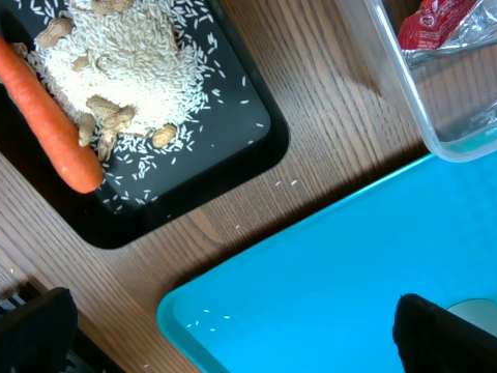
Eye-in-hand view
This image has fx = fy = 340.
Distance from the fingertips to the black tray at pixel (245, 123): 19.3cm.
Compared with the fingertips, the red wrapper sits off to the side by 11.9cm right.
In this camera frame, the fingers aim at the red wrapper once they move up.
Along the gripper's pointing direction, the red wrapper lies ahead of the fingertips by 14.8cm.
Moving straight along its axis, the tool tip reaches the level of the orange carrot after 17.3cm.
To line the gripper up with the orange carrot, it should move 14.3cm left and 1.6cm up.
